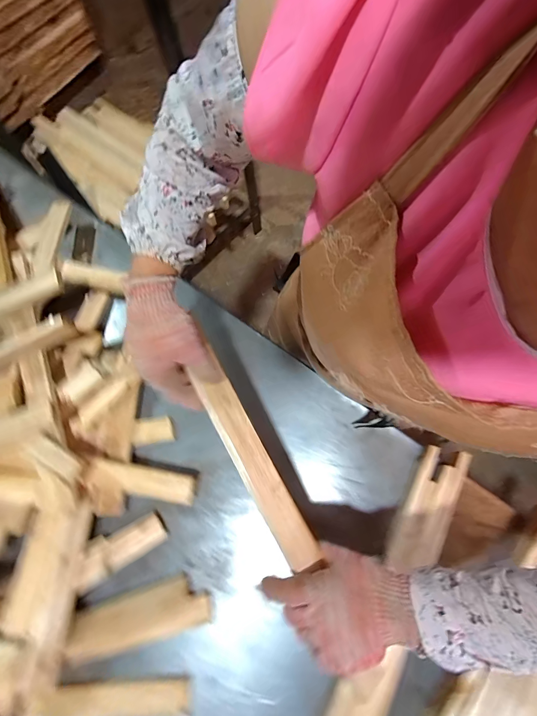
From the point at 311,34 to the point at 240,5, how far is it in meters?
0.087

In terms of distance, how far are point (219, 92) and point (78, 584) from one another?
0.632m

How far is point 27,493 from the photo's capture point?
0.503 meters

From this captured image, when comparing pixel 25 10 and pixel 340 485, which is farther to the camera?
pixel 25 10

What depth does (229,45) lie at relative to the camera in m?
0.219

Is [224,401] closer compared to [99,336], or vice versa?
[224,401]

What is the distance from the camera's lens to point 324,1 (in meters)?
0.139

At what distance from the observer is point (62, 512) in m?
0.509

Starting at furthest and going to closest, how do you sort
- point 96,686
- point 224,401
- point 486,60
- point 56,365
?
point 56,365, point 96,686, point 224,401, point 486,60

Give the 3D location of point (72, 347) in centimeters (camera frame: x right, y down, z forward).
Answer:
(-36.2, -1.9, 59.9)

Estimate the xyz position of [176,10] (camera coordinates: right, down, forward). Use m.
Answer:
(-0.487, -1.843, 1.724)

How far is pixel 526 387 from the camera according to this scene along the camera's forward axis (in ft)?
0.625

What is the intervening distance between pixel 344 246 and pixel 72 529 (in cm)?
56.9

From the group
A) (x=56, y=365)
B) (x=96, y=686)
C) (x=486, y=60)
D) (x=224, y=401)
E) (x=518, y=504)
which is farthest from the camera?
(x=56, y=365)

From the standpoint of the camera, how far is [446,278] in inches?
7.20

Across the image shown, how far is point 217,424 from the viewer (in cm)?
38.4

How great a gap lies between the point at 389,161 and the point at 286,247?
1.372 metres

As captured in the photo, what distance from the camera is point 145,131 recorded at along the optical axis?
1080mm

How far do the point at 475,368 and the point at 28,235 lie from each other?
0.863 metres

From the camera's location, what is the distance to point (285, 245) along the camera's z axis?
1.480 m

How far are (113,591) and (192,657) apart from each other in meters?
0.153

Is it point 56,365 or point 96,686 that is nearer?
point 96,686

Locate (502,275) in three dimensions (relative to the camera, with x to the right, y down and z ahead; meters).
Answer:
(0.124, -0.044, 0.173)
